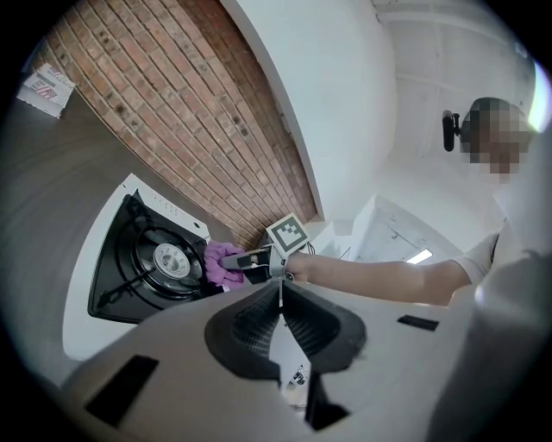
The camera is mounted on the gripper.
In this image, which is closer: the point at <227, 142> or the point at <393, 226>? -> Going with the point at <227, 142>.
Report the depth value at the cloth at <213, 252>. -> Approximately 0.255 m.
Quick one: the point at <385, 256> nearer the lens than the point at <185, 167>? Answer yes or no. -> No
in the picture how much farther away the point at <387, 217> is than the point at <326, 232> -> Just about 1.116 m.
